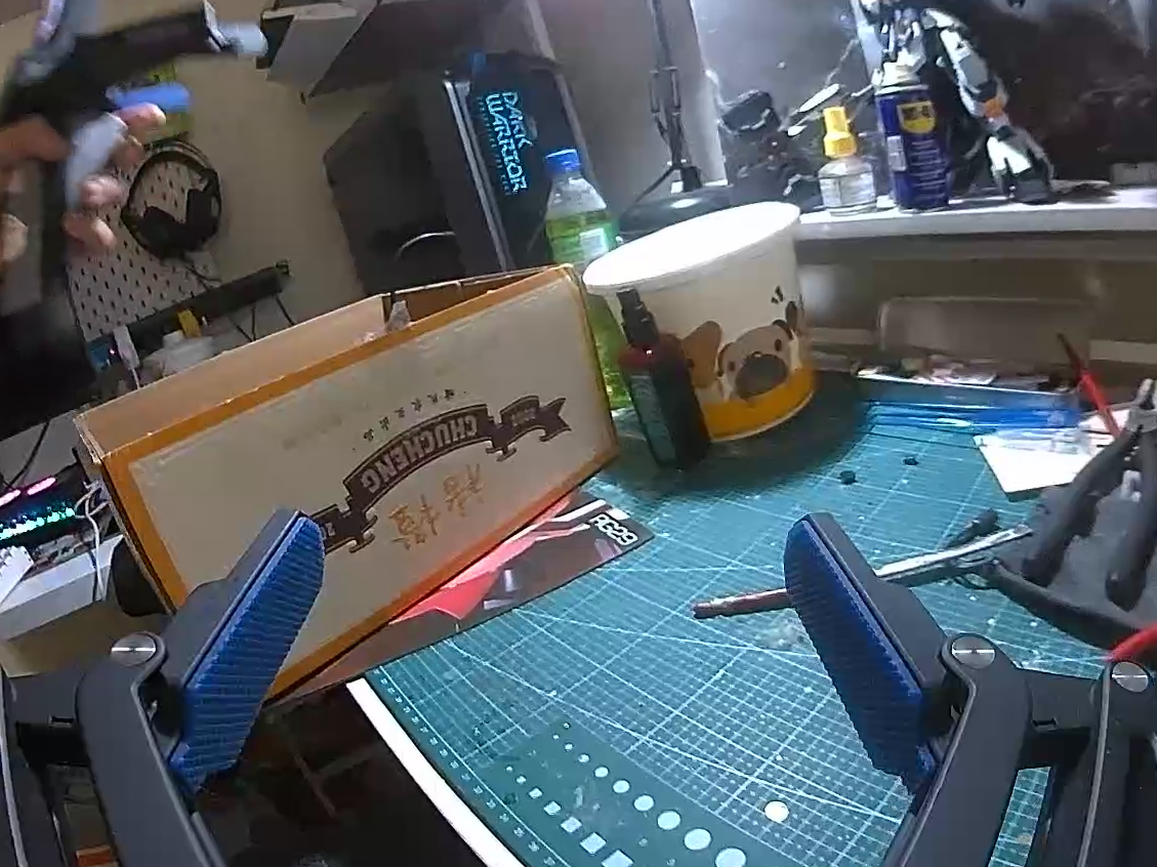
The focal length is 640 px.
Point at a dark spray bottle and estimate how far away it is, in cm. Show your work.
Location: (664, 383)
Edge pixels: (627, 389), (688, 366)
Size in pixels = √((688 - 627)² + (389 - 366)²) = 65 px
Actual size ≈ 4.4 cm
Distance from the camera = focal length × actual size / size in pixels = 640 × 4.4 / 65 = 43.3 cm
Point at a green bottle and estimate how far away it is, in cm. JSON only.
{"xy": [581, 220], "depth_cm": 55.6}
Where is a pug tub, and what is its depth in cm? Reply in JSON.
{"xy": [710, 314], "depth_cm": 42.0}
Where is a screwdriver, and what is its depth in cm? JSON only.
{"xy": [749, 604], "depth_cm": 27.8}
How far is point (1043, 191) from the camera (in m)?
0.328
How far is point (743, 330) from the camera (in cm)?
42.4
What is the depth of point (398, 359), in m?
0.349
